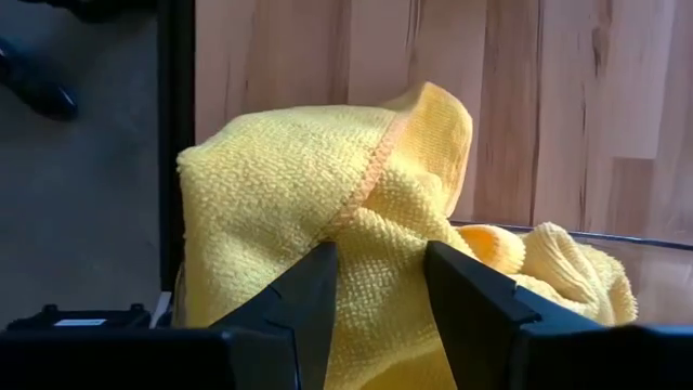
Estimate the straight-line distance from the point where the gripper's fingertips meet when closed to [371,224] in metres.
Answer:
0.011

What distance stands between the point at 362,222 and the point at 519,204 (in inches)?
6.71

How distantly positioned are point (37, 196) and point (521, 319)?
125.7 centimetres

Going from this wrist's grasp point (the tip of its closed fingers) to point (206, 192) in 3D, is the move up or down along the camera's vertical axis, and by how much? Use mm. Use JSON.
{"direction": "up", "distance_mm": 20}

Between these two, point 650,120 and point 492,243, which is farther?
point 650,120

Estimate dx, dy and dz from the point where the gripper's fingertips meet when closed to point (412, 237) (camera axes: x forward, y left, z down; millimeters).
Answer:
(4, -8, -5)

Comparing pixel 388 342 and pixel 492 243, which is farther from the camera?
pixel 492 243

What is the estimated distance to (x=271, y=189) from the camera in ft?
0.369

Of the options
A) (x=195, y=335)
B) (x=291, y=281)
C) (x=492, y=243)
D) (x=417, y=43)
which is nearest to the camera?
(x=195, y=335)

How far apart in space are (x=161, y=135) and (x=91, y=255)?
994mm

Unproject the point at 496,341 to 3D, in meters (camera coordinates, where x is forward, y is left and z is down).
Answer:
(0.065, -0.026, 0.027)

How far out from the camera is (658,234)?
0.830ft

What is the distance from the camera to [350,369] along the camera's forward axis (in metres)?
0.109

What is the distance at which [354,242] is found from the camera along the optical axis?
0.366 ft

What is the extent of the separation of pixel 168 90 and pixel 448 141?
17.3 cm

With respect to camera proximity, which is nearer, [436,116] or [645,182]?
[436,116]

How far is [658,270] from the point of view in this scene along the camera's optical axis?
0.256 meters

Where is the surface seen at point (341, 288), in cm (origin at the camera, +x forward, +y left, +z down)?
(10.9, 0.4, 2.9)

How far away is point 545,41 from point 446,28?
6.8cm

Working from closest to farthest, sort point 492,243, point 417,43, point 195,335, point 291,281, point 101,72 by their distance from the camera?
point 195,335 → point 291,281 → point 492,243 → point 417,43 → point 101,72

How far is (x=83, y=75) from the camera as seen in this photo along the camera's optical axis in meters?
0.909

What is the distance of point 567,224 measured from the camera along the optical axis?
0.807ft

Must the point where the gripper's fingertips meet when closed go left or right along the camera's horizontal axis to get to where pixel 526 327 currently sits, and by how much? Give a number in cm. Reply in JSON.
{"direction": "right", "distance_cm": 1.8}

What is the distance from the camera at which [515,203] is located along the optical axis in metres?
0.241

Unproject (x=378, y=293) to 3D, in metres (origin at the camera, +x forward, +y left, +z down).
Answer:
(0.110, -0.008, 0.030)

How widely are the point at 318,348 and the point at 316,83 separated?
17.9 cm

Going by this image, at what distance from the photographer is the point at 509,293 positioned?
0.071 m
